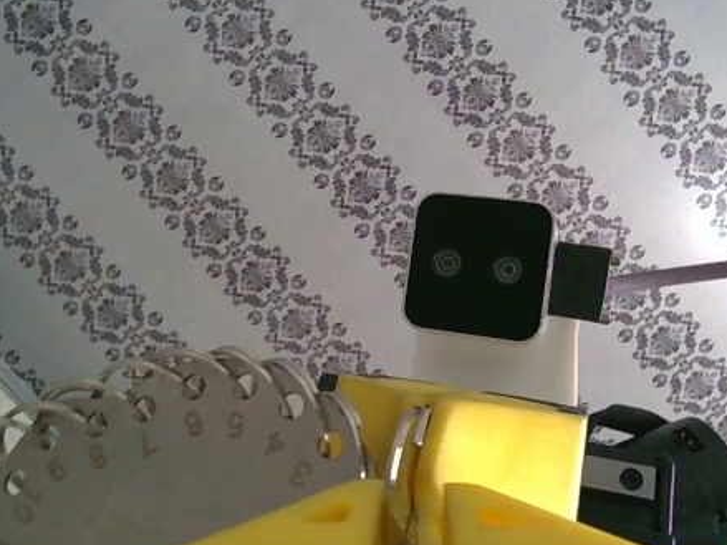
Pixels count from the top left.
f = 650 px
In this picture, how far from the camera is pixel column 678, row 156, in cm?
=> around 58.4 centimeters
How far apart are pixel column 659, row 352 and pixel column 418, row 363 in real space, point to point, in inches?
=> around 20.0 inches
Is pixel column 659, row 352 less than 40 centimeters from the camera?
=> nope
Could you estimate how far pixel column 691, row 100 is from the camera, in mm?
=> around 574 millimeters
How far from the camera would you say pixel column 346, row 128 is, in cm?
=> around 60.2 centimeters
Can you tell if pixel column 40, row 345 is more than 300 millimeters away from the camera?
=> yep
